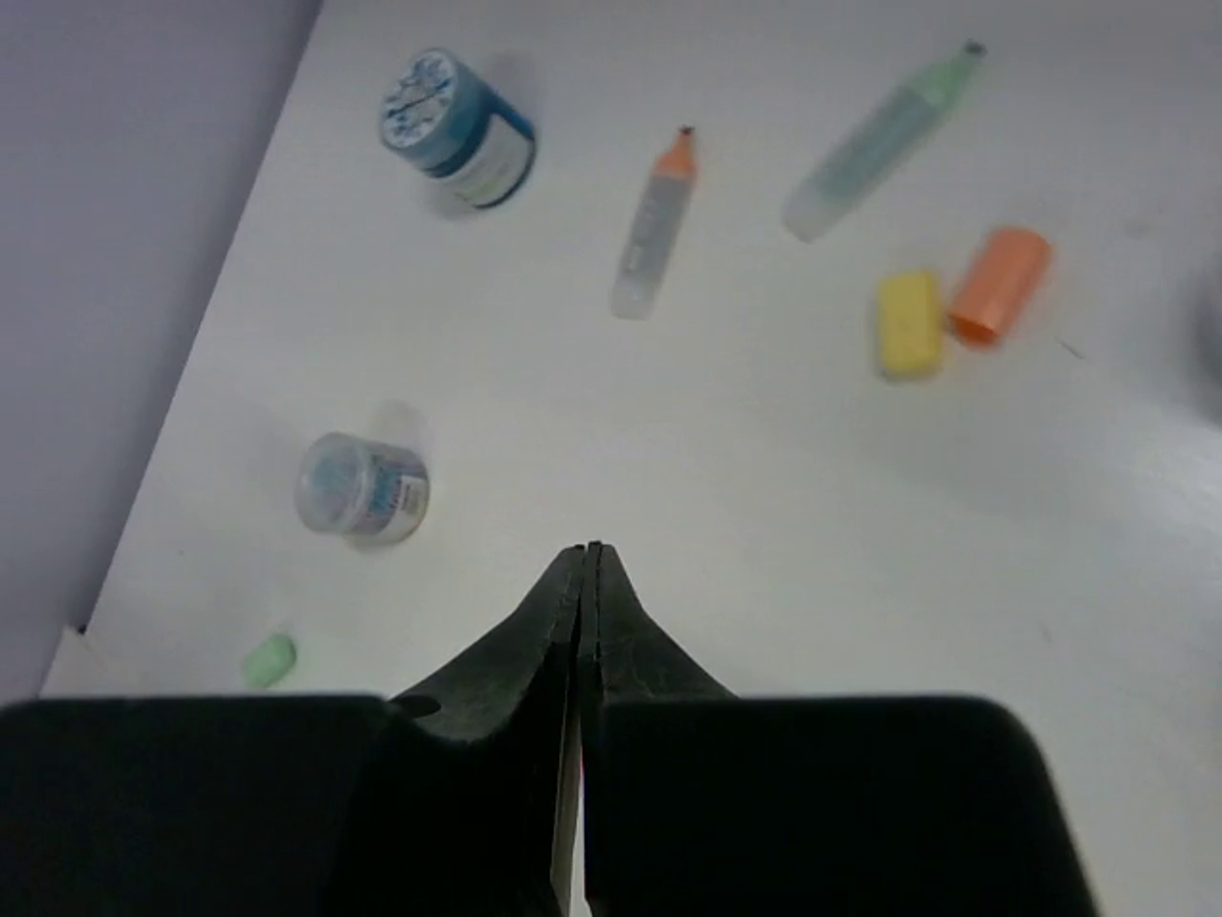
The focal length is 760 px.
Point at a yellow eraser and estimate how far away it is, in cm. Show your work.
Location: (909, 310)
Opposite edges: (908, 274), (908, 375)
Apparent span = 375 - 274 = 101 px
Physical span ~ 4.1 cm
Depth = focal length * physical span / apparent span = 760 * 4.1 / 101 = 30.9 cm
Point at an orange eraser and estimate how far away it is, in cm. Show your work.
Location: (1007, 268)
Opposite edges: (971, 268), (1024, 303)
Apparent span = sqrt((1024 - 971)**2 + (303 - 268)**2) = 64 px
Physical span ~ 2.4 cm
Depth = focal length * physical span / apparent span = 760 * 2.4 / 64 = 28.5 cm
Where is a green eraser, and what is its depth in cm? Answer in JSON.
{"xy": [273, 658], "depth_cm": 49.1}
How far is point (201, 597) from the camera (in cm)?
57.3
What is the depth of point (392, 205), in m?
0.53
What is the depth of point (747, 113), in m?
0.38
